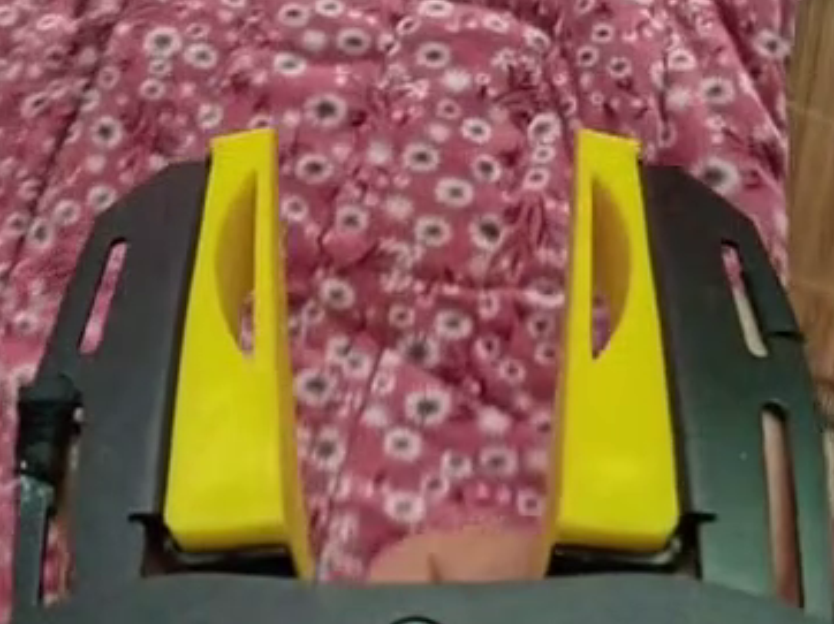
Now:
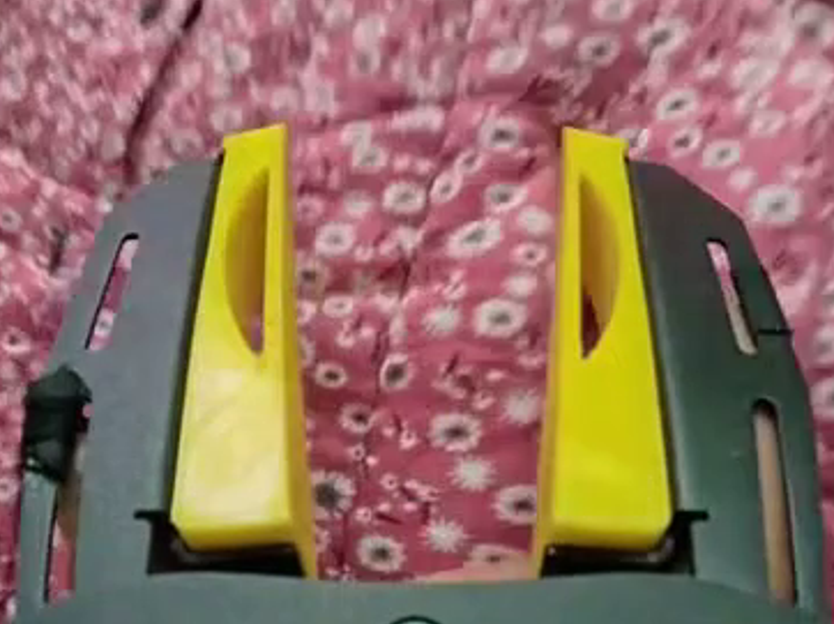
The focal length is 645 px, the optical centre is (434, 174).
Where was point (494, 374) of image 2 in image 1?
out of view
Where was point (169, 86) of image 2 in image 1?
out of view
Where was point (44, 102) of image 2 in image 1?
out of view
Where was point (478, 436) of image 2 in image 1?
out of view
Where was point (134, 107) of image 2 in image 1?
out of view
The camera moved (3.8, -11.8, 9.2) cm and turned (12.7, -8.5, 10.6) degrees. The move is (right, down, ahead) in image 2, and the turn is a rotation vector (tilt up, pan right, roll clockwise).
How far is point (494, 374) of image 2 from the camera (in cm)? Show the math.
Match in image 1: out of view, so can't triangulate
Estimated depth ≈ 14.6 cm
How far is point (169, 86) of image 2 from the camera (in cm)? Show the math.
Match in image 1: out of view, so can't triangulate
Estimated depth ≈ 21.6 cm
